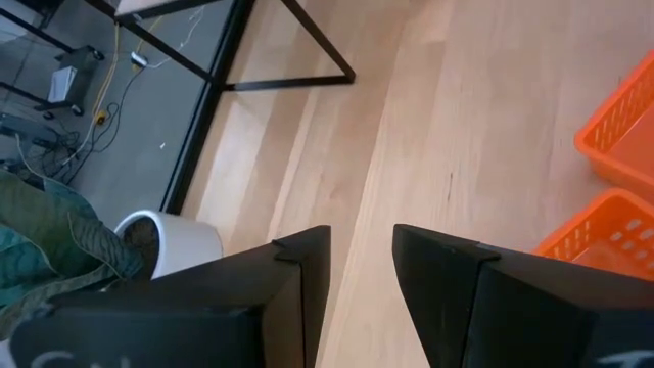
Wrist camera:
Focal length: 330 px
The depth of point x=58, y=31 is 244.5 cm.
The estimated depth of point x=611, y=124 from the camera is 20.4 cm.
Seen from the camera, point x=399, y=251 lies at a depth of 9.9 cm.
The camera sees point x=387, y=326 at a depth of 25.9 cm.
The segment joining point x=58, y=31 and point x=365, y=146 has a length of 315.5 cm.
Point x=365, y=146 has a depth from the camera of 33.2 cm.
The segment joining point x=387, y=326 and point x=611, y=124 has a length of 20.6 cm.
